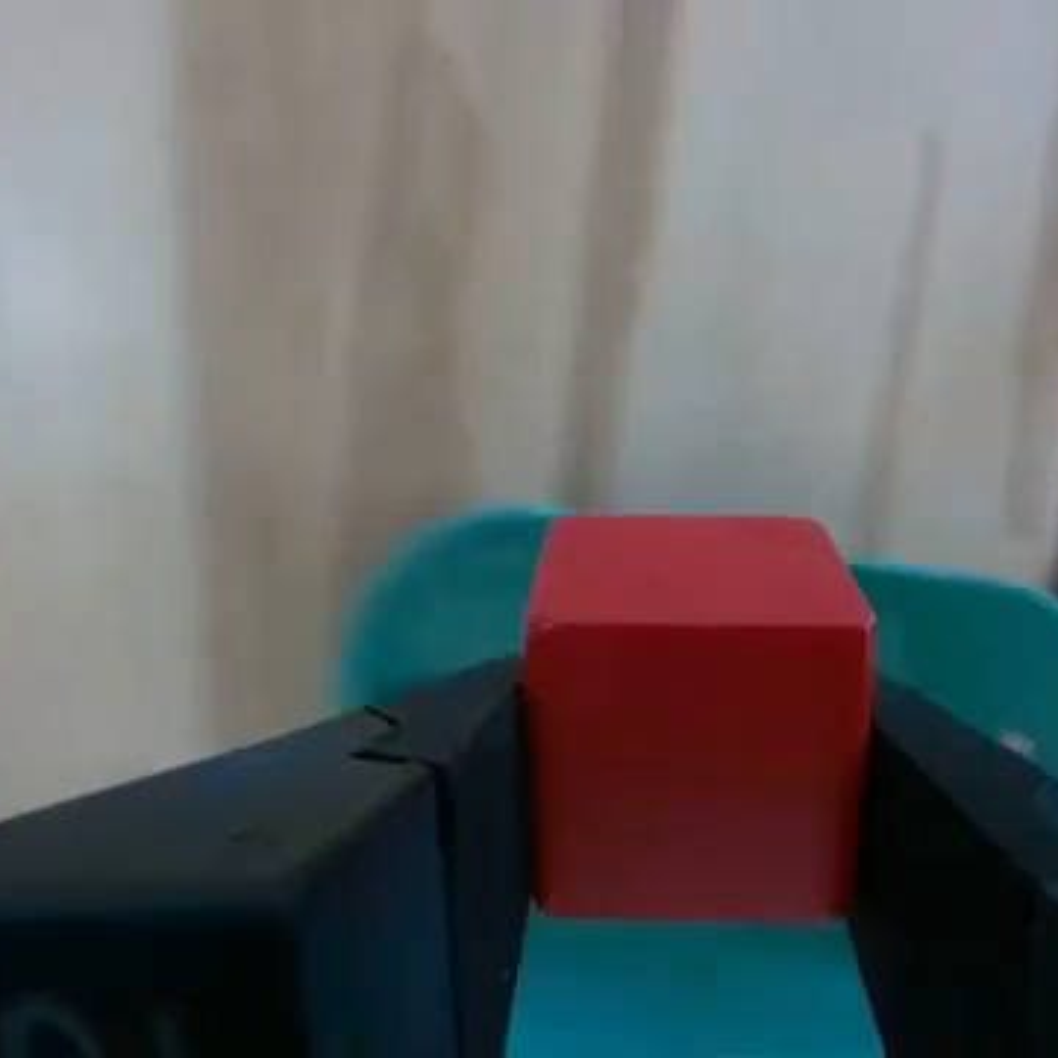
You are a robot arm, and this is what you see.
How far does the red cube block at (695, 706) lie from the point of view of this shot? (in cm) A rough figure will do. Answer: roughly 8 centimetres
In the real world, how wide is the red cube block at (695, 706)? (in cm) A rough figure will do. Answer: roughly 3 centimetres
